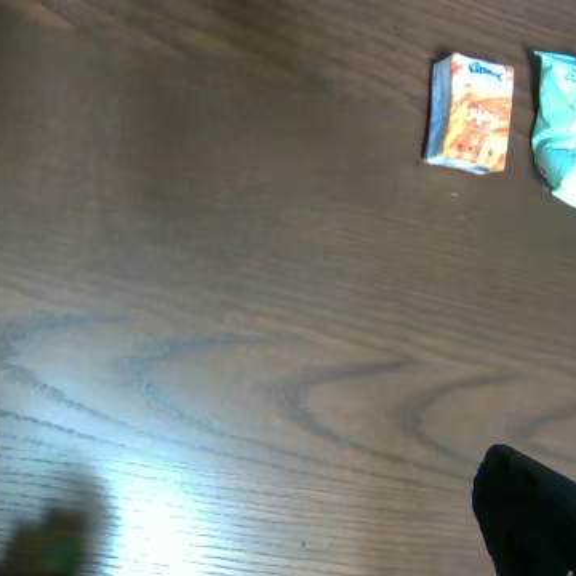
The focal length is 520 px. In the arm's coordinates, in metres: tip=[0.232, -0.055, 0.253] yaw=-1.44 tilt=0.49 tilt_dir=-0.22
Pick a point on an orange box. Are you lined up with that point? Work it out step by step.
Orange box: at (471, 82)
Spot straight below the gripper: (154, 338)
Offset right in the picture ≈ 0.210 m
Offset up in the picture ≈ 0.176 m
Picture right, in the arm's axes = (cos(yaw), sin(yaw)) = (cos(-1.44), sin(-1.44)) = (0.130, -0.991)
Picture up, in the arm's axes = (-sin(yaw), cos(yaw)) = (0.991, 0.130)
Move = offset right × picture right + offset up × picture up = 0.210 × (0.130, -0.991) + 0.176 × (0.991, 0.130) = (0.202, -0.185) m
New position = tip + move = (0.232, -0.055) + (0.202, -0.185) = (0.434, -0.240) m
Distance to move = √(0.202² + (-0.185)²) = 0.274 m
Lined up (within 0.02 m)? 0.274 ≥ 0.02, so no
